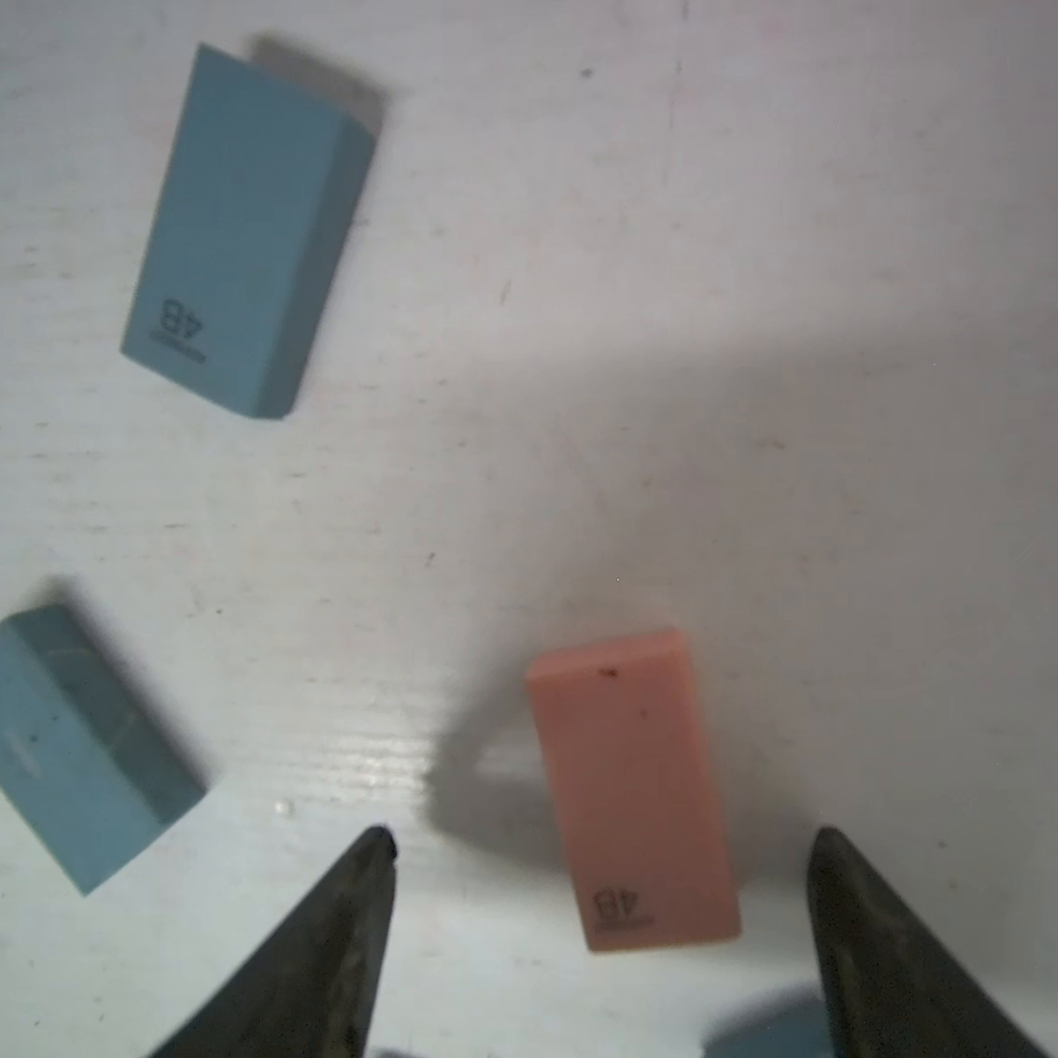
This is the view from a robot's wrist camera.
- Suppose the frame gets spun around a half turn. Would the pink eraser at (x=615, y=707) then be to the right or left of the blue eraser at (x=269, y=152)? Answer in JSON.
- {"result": "left"}
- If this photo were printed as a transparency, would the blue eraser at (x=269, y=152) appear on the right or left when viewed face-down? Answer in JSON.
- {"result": "right"}
